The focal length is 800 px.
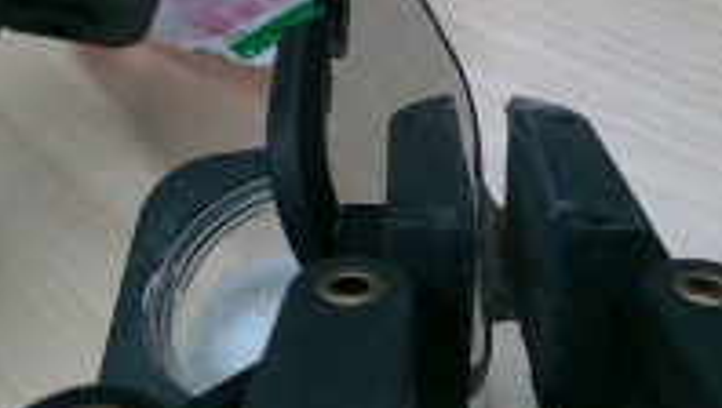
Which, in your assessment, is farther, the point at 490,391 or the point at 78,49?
the point at 78,49

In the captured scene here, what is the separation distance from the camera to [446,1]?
0.32m

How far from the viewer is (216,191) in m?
0.20

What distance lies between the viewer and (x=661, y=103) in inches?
10.70

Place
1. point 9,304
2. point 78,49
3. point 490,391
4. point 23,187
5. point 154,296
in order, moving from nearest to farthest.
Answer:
point 154,296, point 490,391, point 9,304, point 23,187, point 78,49

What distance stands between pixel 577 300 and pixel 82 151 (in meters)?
0.29

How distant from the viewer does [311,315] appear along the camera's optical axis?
0.07 metres

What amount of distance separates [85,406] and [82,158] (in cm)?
28.4

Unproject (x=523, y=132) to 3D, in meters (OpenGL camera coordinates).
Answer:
(0.020, 0.009, -0.096)

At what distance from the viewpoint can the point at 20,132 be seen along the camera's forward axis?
34.6 cm

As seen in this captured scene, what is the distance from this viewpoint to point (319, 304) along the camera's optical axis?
0.07 meters

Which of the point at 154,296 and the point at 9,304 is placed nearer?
the point at 154,296

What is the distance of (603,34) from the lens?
29.5 centimetres

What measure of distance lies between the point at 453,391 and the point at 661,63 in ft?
0.77

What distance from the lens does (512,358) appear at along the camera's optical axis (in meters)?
0.24

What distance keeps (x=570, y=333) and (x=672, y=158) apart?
0.20 metres

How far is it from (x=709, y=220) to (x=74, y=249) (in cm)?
22.4

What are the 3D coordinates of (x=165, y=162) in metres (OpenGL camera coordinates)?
(-0.076, 0.017, -0.316)

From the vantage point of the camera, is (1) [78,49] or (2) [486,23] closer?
(2) [486,23]

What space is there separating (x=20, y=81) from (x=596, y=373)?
34.2 cm

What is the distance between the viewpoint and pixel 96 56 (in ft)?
1.18

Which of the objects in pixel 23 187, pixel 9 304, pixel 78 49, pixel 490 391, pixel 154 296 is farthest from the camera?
pixel 78 49

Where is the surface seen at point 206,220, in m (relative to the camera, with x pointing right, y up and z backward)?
(-0.037, -0.003, -0.195)
